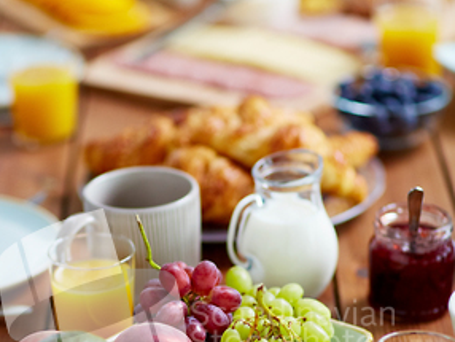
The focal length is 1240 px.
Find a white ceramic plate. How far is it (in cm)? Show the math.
Pixel: (338, 218)
Edges: (204, 242), (384, 183)
Size in pixels = √((384 − 204)² + (242 − 183)²) = 189 px
True size ≈ 21.6 cm
Depth = focal length × true size ÷ size in pixels = 1240 × 21.6 ÷ 189 = 141.7 cm
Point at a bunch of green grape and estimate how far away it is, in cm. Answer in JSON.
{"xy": [282, 339], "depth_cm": 107.8}
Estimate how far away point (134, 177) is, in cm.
124.5
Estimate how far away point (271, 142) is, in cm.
133.5
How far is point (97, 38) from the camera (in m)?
1.853
